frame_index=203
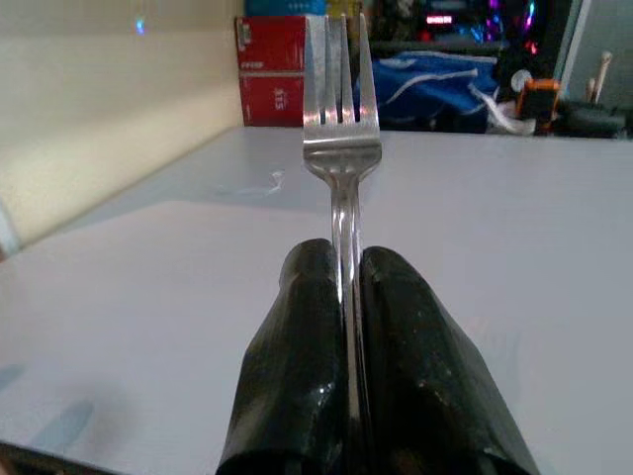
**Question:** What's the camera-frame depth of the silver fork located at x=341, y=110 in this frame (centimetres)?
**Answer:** ~12.9 cm

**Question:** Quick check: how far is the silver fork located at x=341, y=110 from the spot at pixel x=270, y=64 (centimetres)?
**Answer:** ~75.9 cm

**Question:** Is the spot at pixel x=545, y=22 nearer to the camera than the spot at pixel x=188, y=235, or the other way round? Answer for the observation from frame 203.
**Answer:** the spot at pixel x=188, y=235

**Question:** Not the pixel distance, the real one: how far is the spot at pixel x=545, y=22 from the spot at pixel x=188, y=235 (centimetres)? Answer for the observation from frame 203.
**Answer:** ~111.8 cm

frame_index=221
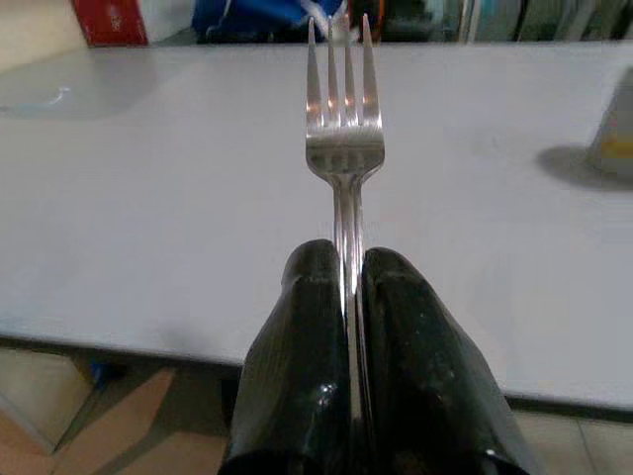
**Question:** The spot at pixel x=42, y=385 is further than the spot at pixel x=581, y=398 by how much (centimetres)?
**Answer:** ~64.2 cm

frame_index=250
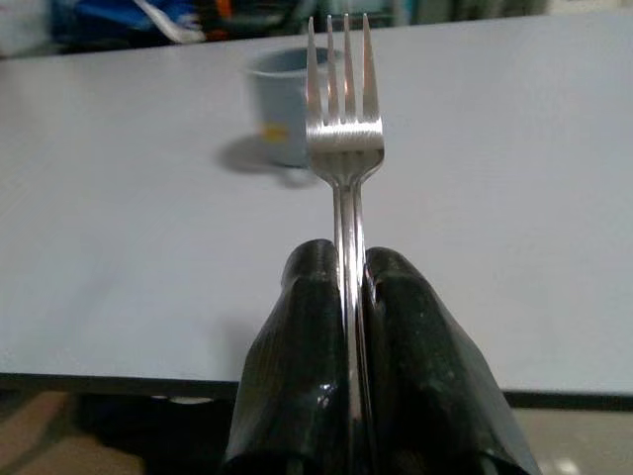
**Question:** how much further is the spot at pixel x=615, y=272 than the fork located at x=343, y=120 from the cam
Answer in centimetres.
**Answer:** ~8.1 cm

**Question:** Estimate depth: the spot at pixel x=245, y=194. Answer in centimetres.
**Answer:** ~30.1 cm

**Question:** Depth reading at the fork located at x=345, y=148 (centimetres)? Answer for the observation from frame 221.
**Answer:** ~12.4 cm

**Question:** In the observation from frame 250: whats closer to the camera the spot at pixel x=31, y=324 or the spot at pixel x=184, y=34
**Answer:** the spot at pixel x=31, y=324

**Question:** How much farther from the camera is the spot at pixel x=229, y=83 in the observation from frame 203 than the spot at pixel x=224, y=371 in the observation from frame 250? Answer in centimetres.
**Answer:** 63.2 cm

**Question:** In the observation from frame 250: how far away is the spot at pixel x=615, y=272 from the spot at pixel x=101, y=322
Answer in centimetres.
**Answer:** ~27.1 cm

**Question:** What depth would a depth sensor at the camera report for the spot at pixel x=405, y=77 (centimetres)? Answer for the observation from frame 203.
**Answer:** ~80.1 cm

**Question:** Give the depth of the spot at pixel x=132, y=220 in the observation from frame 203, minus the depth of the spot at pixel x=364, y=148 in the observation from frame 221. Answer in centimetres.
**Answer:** 31.2 cm

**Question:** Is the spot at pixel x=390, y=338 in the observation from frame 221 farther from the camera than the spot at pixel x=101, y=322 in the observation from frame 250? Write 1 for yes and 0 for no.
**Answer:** 0

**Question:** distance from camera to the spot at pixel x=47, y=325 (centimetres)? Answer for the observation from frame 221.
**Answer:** ~21.1 cm

